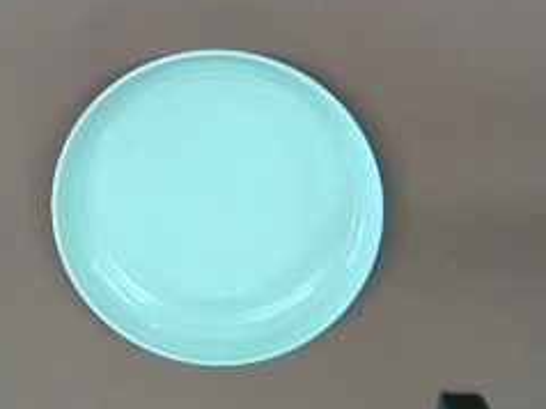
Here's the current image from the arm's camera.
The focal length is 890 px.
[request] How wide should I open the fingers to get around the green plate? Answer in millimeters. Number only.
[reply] 200
